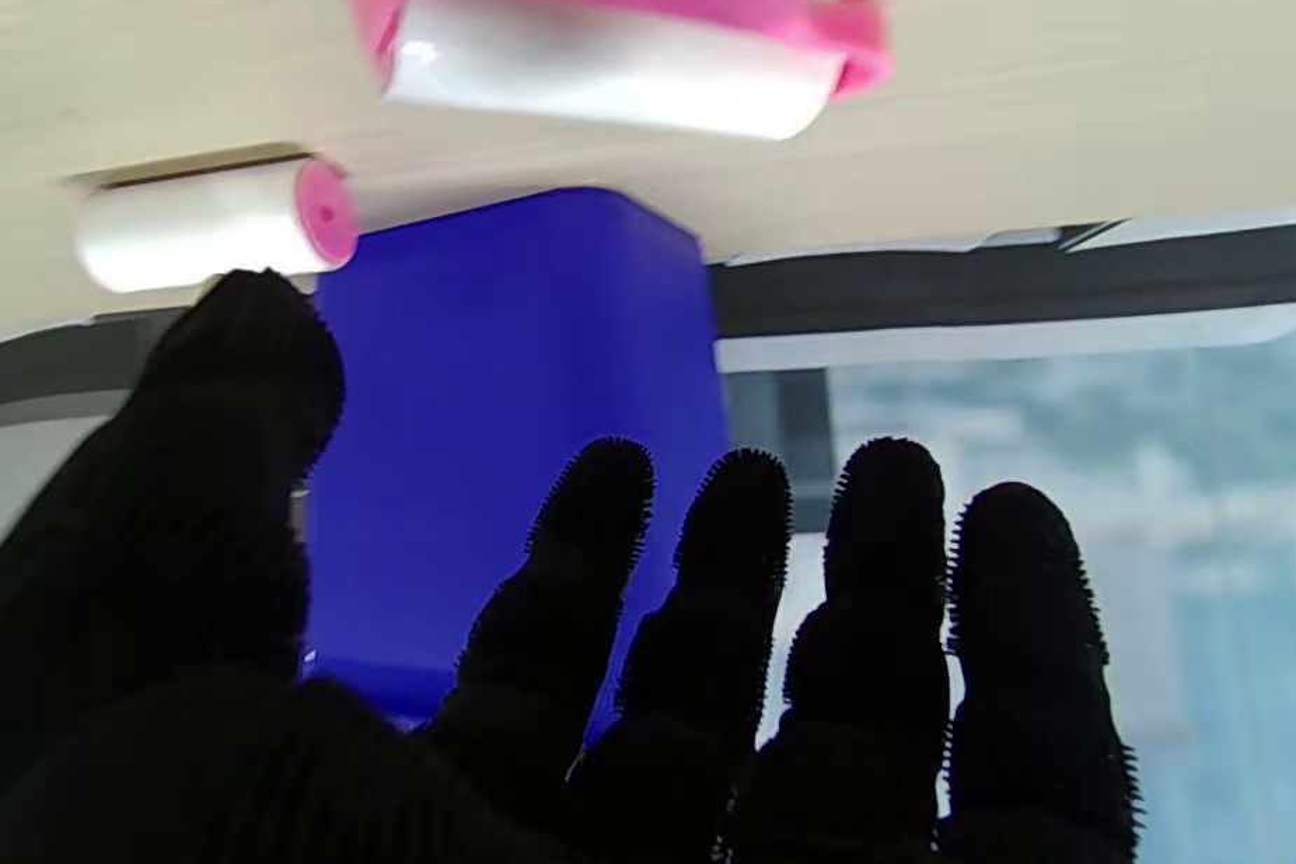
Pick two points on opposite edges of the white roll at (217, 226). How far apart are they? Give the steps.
Real size ≈ 11.0 cm
Edge pixels: (76, 244), (352, 209)
Size in the image = √((352 - 76)² + (244 - 209)²) = 278 px
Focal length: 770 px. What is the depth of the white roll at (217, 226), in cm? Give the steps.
Depth = focal length × real size / size in the image = 770 × 11.0 / 278 = 30.5 cm
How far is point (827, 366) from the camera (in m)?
0.584
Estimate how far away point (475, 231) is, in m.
0.375
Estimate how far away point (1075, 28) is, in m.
0.231
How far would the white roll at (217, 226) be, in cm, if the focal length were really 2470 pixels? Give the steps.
Depth = focal length × real size / size in the image = 2470 × 11.0 / 278 = 97.7 cm
